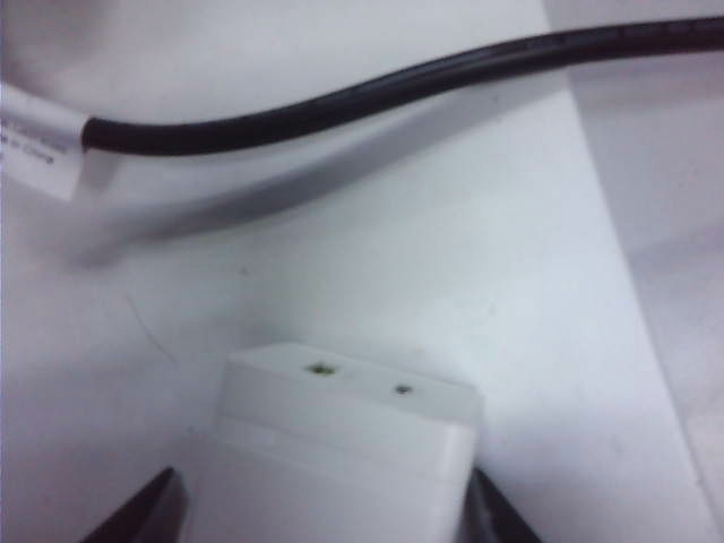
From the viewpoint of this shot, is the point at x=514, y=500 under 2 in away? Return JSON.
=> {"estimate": false}
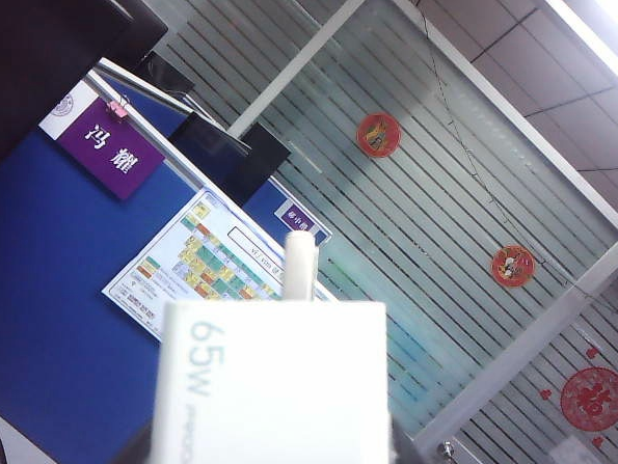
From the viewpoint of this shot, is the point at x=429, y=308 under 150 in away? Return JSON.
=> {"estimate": true}
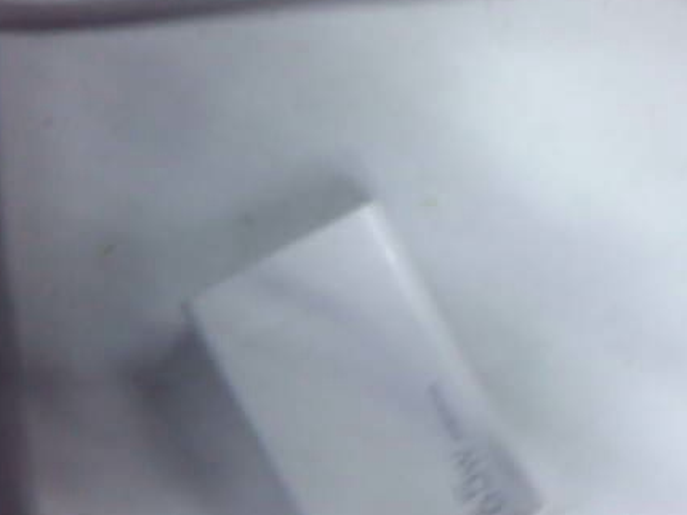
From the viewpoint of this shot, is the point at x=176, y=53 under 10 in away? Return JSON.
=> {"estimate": true}
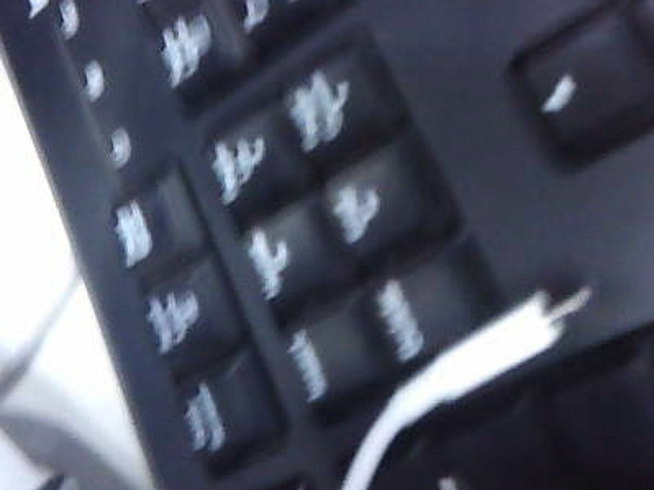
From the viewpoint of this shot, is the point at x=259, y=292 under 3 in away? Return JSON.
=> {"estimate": false}
